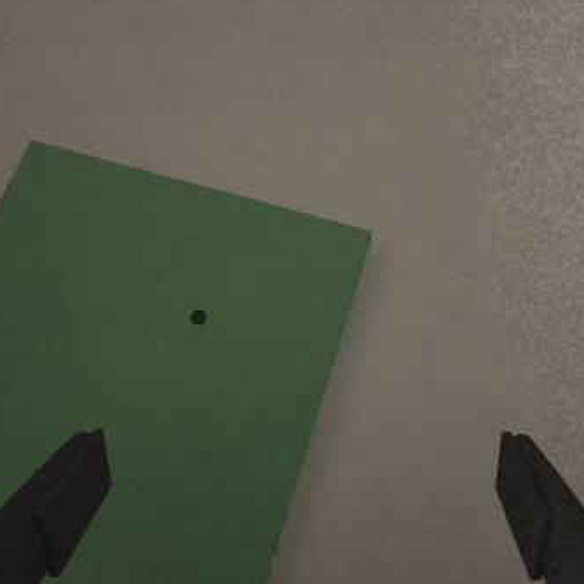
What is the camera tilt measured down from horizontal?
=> Approx. 72 deg.
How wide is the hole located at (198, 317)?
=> Approx. 0.5 cm.
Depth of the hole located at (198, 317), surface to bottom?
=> Approx. 0.6 cm.
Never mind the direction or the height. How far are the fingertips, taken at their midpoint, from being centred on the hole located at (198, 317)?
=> Approx. 5.7 cm.
